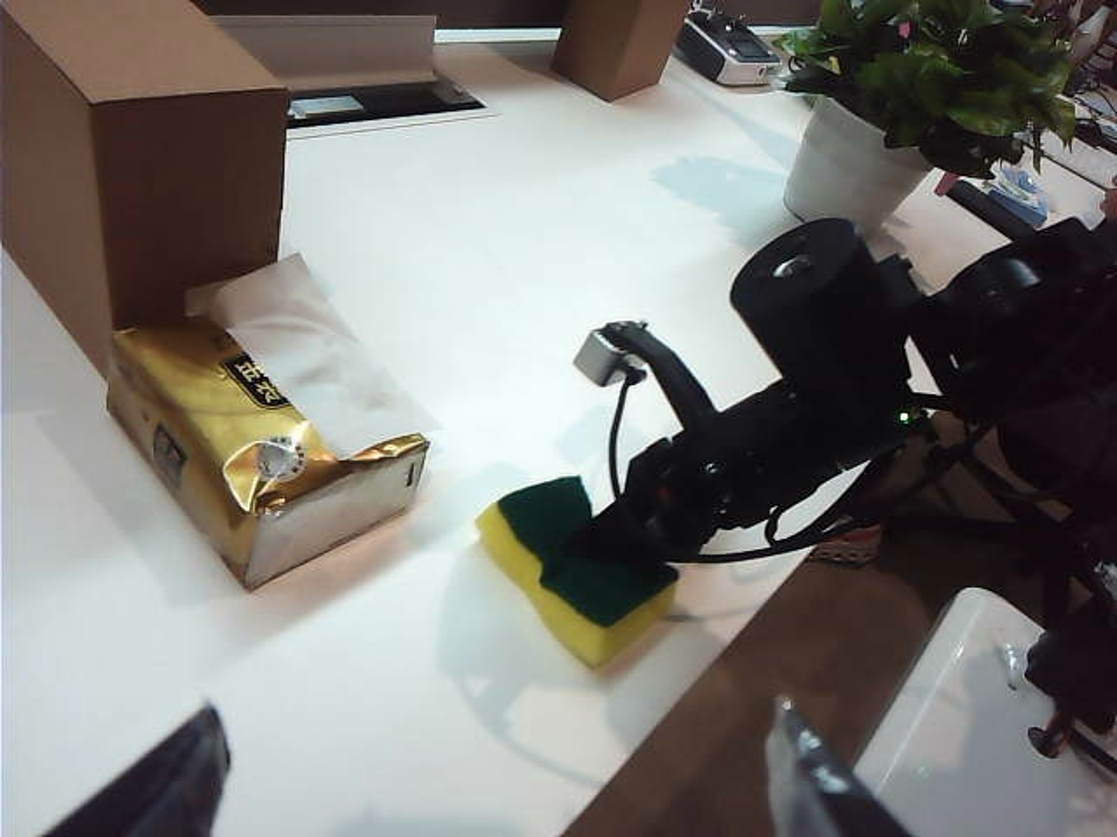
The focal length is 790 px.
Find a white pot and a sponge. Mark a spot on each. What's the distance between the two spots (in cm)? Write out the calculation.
White pot: at (856, 178), depth ≈ 86.8 cm
Sponge: at (596, 602), depth ≈ 41.0 cm
Gap across the image ≈ 46.5 cm
Depth gap = 86.8 − 41.0 = 45.8 cm
Straight-line distance = √(gap across the image² + depth gap²) = √(46.5² + 45.8²) = 65.3 cm
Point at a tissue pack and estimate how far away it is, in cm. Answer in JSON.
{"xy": [250, 469], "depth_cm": 36.0}
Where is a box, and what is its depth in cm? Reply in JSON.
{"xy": [615, 44], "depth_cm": 97.8}
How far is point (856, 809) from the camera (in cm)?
7.9
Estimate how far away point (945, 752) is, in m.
0.449
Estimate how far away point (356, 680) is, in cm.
36.5
